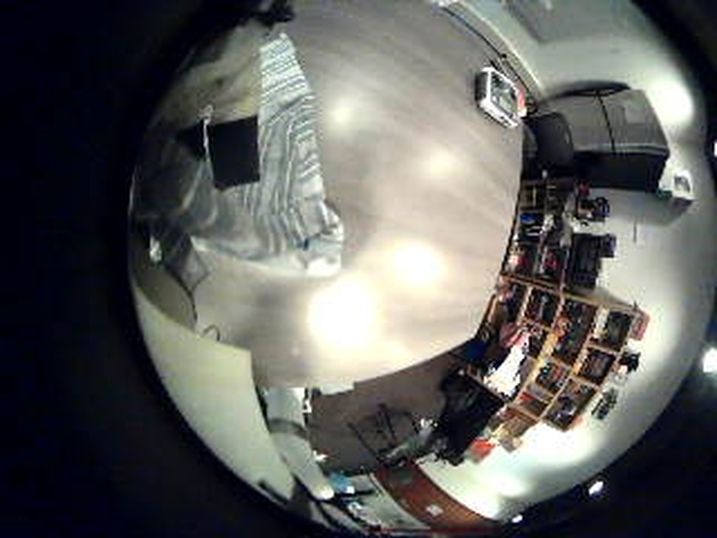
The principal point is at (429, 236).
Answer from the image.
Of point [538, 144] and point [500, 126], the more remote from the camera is point [538, 144].
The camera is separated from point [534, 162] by 133.6 centimeters.
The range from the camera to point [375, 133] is 25.1 centimeters.
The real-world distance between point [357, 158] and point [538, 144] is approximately 147.7 centimeters.
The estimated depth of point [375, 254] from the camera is 28.1 centimeters.
